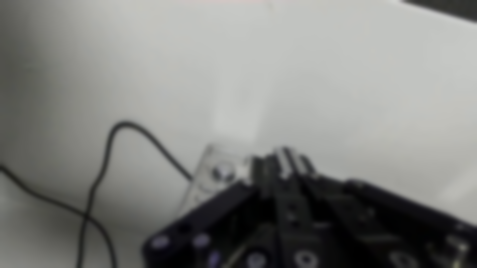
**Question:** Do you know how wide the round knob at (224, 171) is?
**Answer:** 31 mm

